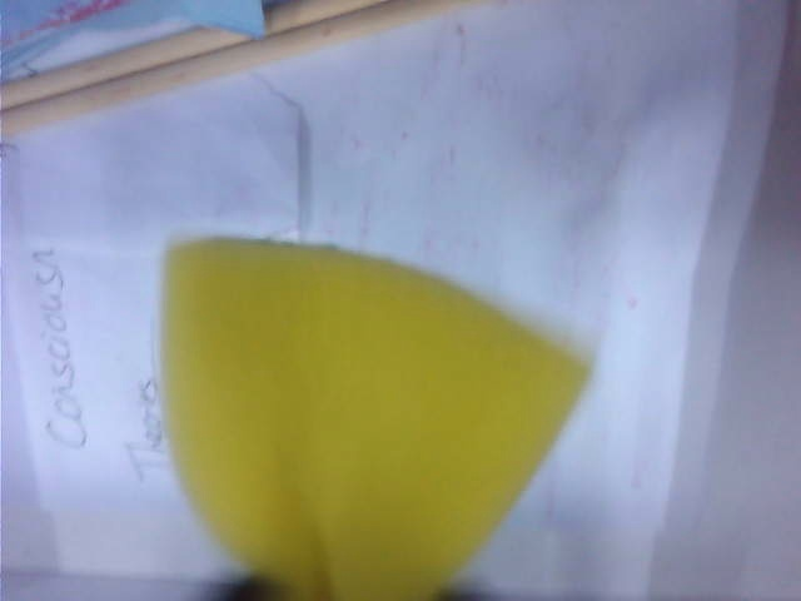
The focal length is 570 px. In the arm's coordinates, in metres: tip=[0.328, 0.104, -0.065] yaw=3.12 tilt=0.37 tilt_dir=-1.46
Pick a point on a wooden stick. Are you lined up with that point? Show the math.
Wooden stick: pixel (282, 21)
Where the gripper would land: (394, 375)
Offset right in the picture ≈ -0.029 m
Offset up in the picture ≈ 0.095 m
Picture right, in the arm's axes = (cos(yaw), sin(yaw)) = (cos(3.12), sin(3.12)) = (-1.000, 0.022)
Picture up, in the arm's axes = (-sin(yaw), cos(yaw)) = (-0.022, -1.000)
Move = offset right × picture right + offset up × picture up = -0.029 × (-1.000, 0.022) + 0.095 × (-0.022, -1.000) = (0.027, -0.096) m
New position = tip + move = (0.328, 0.104) + (0.027, -0.096) = (0.355, 0.008) m
Distance to move = √(0.027² + (-0.096)²) = 0.100 m
Lined up (within 0.02 m)? 0.100 ≥ 0.02, so no
